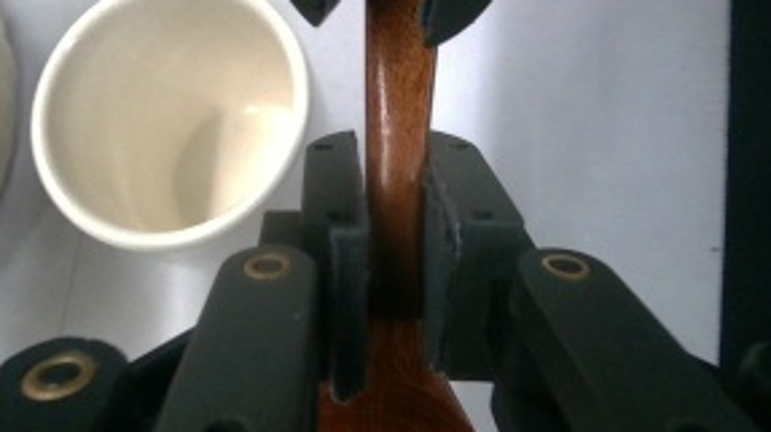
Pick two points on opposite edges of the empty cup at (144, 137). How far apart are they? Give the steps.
Physical size ≈ 6.2 cm
Edges: (66, 216), (273, 9)
Apparent size = sqrt((273 - 66)^2 + (216 - 9)^2) = 293 px
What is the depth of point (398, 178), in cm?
8.8
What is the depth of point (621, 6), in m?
0.186
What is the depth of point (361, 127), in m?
0.190
